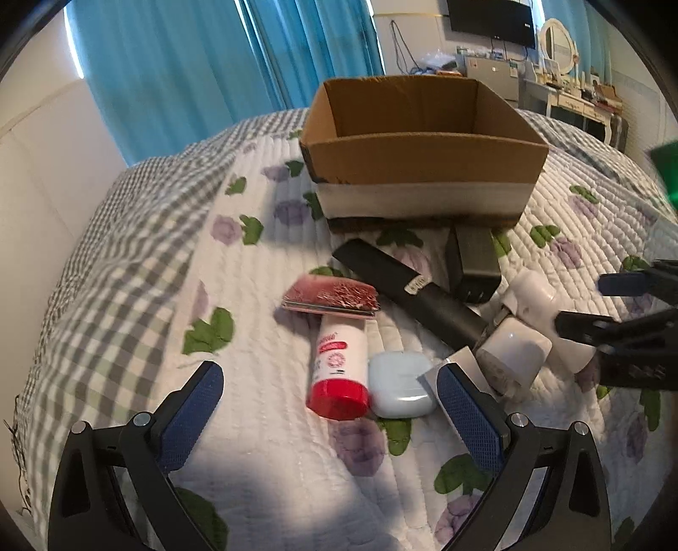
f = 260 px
- How far away does the long black bar @ x=411, y=292 sit from the point where this was shot in inches? No need to be exact.
= 8
- How far is the red flat box @ x=330, y=296 from me, looking through this camera in inches? No need to be exact.
= 7
- How far is the open cardboard box @ x=423, y=160 from where the picture was taken in inches? No need to be exact.
= 7
- How far does the camera sit from the spot at x=304, y=431 in inches? No need to be exact.
= 5
- What's the additional depth of the spot at x=293, y=317 compared with the red-capped white tube @ x=339, y=369 in inches? No need to be exact.
= 2
- Give the 3D distance separating the pale blue case @ x=398, y=384 and the black charger @ x=472, y=262. (Unit: inches) No need to be exact.
= 4
